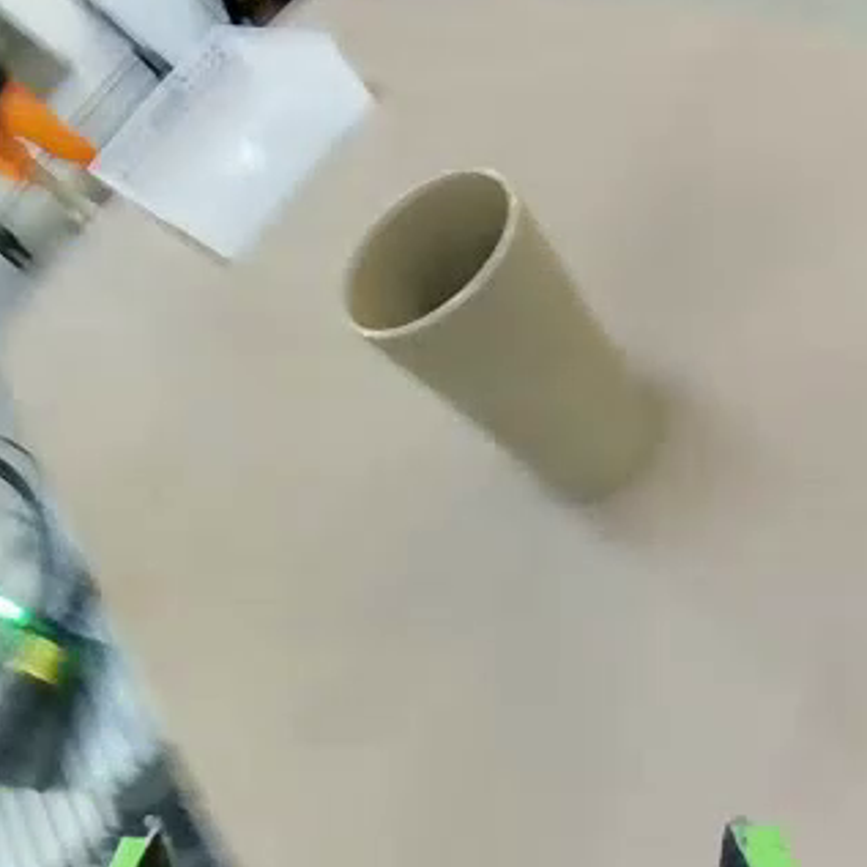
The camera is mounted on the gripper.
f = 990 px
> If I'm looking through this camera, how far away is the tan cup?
Approx. 37.1 cm
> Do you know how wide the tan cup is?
Approx. 7.1 cm
